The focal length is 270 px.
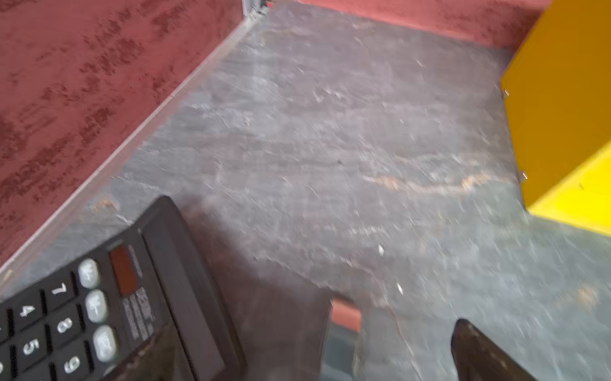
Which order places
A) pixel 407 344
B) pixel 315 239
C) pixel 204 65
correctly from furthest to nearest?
1. pixel 204 65
2. pixel 315 239
3. pixel 407 344

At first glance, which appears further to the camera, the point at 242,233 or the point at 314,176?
the point at 314,176

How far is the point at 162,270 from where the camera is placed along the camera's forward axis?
0.17 meters

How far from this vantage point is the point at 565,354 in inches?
7.09

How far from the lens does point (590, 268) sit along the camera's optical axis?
0.21 m

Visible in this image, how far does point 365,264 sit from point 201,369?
12.2cm

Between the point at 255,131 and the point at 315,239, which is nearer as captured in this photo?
the point at 315,239

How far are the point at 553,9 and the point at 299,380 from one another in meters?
0.40

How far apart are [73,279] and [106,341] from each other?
0.05 meters

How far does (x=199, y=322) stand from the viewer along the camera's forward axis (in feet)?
0.49

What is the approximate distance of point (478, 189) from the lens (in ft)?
0.82

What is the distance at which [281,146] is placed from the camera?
0.27m

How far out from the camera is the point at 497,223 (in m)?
0.23

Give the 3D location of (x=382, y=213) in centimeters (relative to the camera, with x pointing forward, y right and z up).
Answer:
(23.4, 6.6, -1.8)

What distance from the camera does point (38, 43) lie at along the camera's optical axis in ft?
0.73

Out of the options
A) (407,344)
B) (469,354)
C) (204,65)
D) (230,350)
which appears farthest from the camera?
(204,65)

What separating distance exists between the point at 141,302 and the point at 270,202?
10.9cm

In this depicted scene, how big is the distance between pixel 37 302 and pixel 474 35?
1.911 ft

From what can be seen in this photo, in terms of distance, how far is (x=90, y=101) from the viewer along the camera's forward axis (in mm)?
276

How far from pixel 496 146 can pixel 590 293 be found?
5.65 inches

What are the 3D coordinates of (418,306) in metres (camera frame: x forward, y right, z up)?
(0.194, 0.080, -0.076)

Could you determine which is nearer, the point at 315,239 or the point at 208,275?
the point at 208,275

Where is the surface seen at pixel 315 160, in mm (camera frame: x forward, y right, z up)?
(263, 10, 27)
